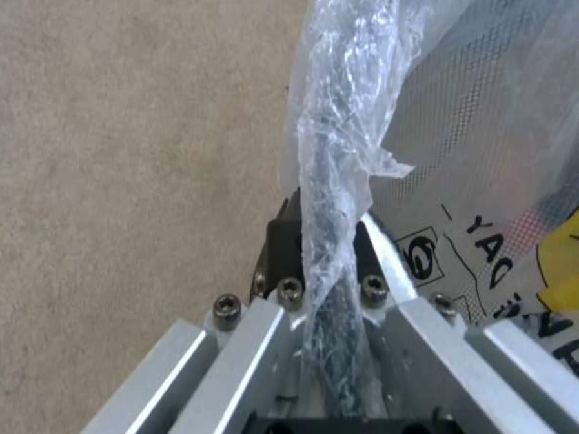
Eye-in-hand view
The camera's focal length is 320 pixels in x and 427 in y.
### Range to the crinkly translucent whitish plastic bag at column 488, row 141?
21.1 centimeters

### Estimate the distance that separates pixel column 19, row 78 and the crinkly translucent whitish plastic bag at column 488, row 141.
55.0 centimeters

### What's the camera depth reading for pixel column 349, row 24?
10.5 centimeters

